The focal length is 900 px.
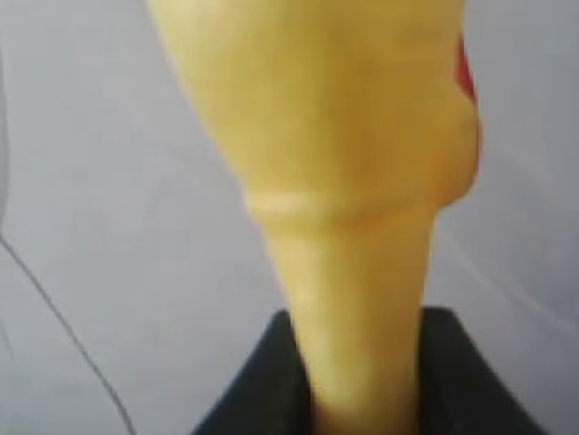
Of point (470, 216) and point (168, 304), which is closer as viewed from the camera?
point (470, 216)

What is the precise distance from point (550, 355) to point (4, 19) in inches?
11.38

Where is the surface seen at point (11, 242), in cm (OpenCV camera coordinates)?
(-13.4, 1.1, 45.6)

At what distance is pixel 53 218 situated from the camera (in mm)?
439

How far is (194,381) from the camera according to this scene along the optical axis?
50.6 cm

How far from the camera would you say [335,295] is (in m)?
0.088

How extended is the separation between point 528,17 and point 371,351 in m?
0.251

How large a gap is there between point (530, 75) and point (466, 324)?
14.4 centimetres

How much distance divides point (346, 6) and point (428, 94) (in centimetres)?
1.3

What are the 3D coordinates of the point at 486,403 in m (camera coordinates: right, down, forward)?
(0.020, 0.019, 0.091)

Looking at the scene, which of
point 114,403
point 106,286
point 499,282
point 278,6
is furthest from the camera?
point 114,403

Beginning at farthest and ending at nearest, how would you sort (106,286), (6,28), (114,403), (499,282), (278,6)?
(114,403) > (106,286) > (499,282) > (6,28) > (278,6)

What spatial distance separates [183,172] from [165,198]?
1.9cm

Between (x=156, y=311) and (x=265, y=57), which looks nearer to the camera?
(x=265, y=57)

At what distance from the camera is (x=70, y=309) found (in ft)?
1.590

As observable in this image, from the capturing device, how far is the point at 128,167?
1.332ft

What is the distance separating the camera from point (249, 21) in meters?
0.075

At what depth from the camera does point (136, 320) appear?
481 mm

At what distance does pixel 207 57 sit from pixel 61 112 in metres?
0.326

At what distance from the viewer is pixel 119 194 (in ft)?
1.374

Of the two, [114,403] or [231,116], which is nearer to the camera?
[231,116]

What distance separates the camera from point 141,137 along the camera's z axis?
393mm

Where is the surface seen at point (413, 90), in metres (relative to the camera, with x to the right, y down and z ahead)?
(0.012, -0.012, 0.083)
